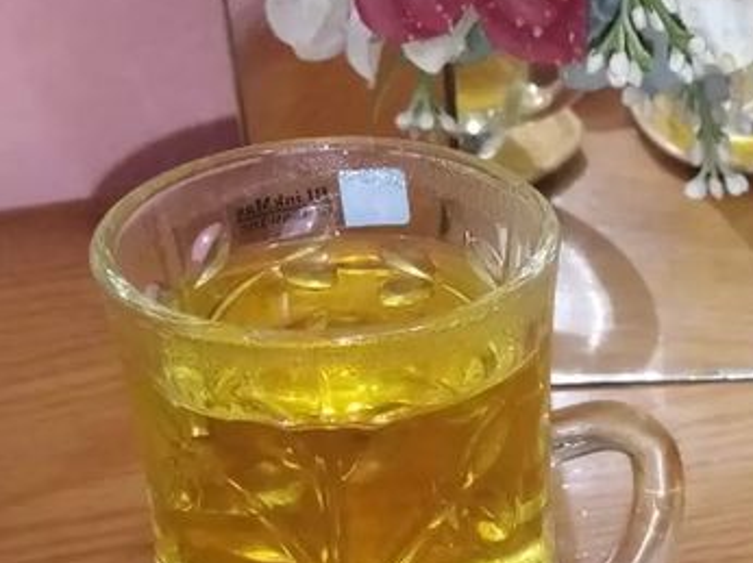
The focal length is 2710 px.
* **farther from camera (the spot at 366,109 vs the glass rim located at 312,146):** spot at 366,109
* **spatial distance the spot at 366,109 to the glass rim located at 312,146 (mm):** 129
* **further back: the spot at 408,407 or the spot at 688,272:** spot at 688,272
